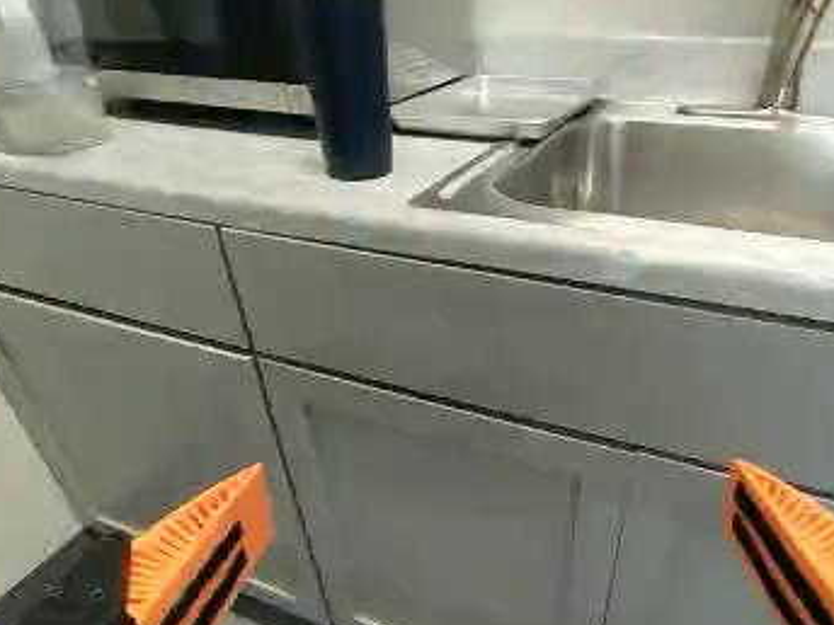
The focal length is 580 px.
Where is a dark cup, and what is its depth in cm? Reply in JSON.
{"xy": [343, 23], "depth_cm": 51.3}
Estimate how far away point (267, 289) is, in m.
0.62
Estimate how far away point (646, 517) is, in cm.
59.7
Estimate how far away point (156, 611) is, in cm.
12.2
